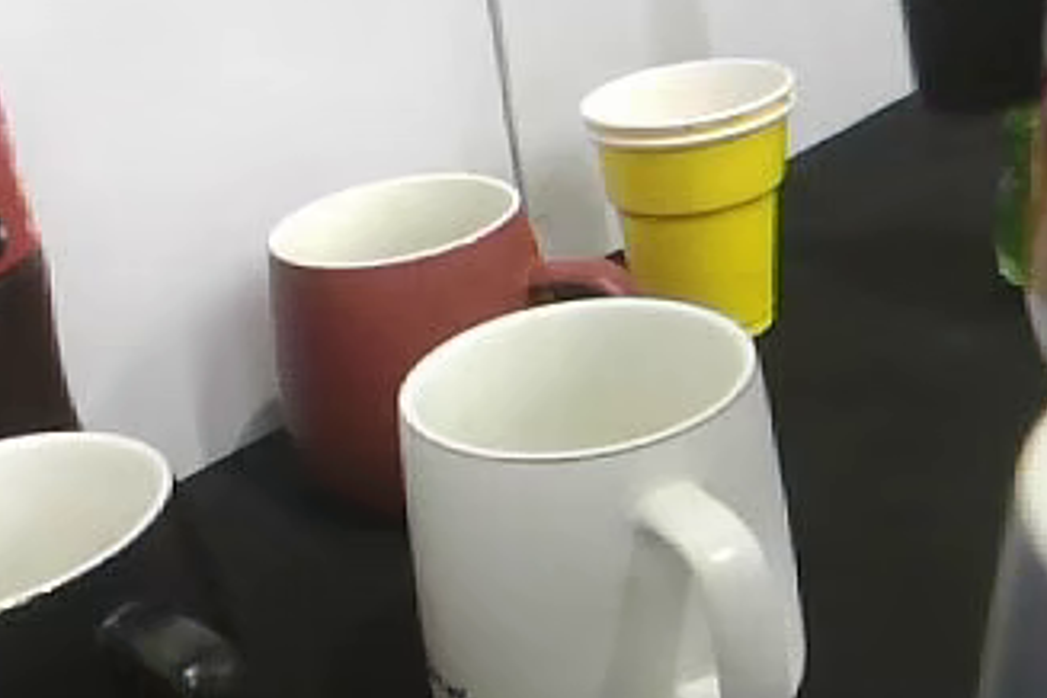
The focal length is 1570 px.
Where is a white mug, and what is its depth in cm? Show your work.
Location: (533, 533)
Endpoints: (418, 573), (786, 521)
Apparent span = √((786 − 418)² + (573 − 521)²) = 372 px
Real span ≈ 8.3 cm
Distance = focal length × real span ÷ apparent span = 1570 × 8.3 ÷ 372 = 35.0 cm
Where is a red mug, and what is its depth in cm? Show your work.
Location: (392, 267)
Endpoints: (285, 420), (520, 198)
Apparent span = √((520 − 285)² + (420 − 198)²) = 323 px
Real span ≈ 9.9 cm
Distance = focal length × real span ÷ apparent span = 1570 × 9.9 ÷ 323 = 48.1 cm
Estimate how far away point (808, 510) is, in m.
0.446
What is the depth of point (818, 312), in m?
0.569
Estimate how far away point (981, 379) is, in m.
0.498
